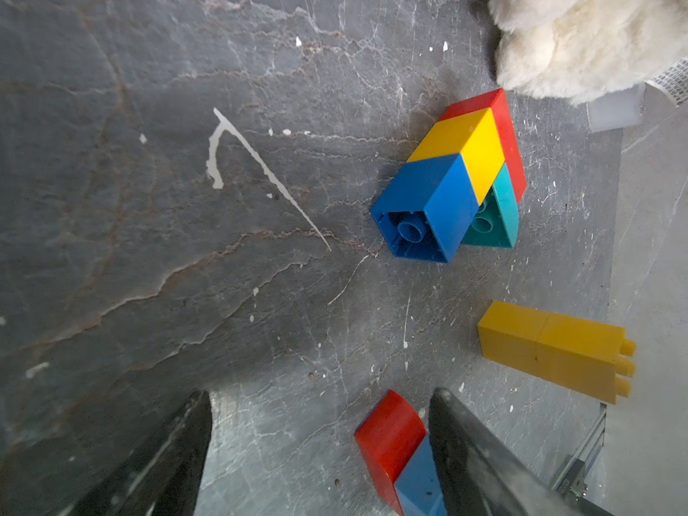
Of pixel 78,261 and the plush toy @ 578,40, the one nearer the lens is pixel 78,261.
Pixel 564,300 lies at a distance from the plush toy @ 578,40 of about 11.9 inches.
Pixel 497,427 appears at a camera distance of 11.1 inches.
